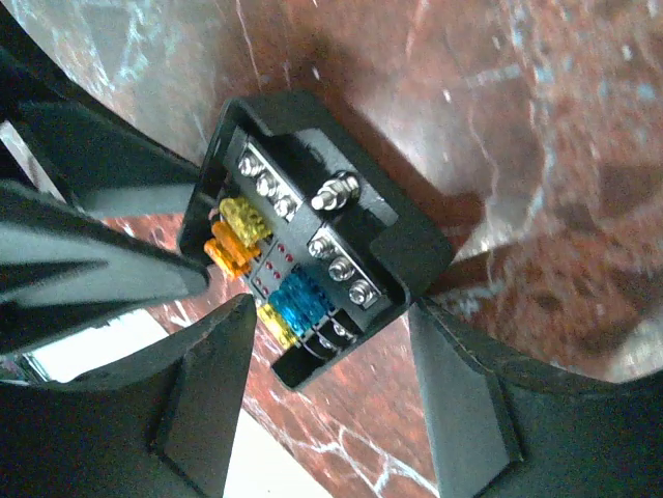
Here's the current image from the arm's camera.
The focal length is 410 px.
Of the surface at [291, 435] and the surface at [240, 469], the more distant from the viewpoint is the surface at [240, 469].
The segment joining the surface at [498, 77] and the surface at [240, 469] has a length of 332 mm.
The surface at [291, 435] and the surface at [554, 16] sit about 243 mm from each other.
Measured from the camera, the surface at [243, 162] sits behind the surface at [498, 77] by 31 mm.
Measured point to point, the surface at [243, 162] and the surface at [292, 58] are 42 mm apart.
The distance between the lens and the surface at [508, 224] is 120 mm.
Looking through the camera, the surface at [292, 58] is about 144 mm away.
